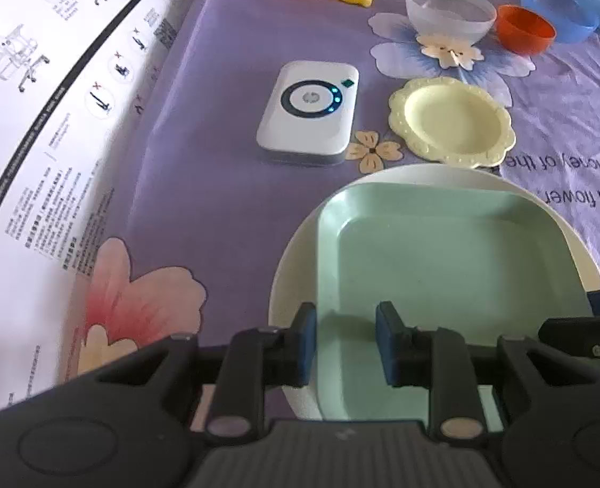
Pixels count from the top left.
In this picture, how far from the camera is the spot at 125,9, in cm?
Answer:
33.3 cm
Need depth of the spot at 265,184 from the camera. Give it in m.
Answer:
0.252 m
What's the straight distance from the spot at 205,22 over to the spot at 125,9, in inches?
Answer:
3.6 in
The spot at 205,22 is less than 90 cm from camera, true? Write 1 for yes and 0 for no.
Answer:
1
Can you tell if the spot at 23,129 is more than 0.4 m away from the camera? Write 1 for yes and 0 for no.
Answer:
0
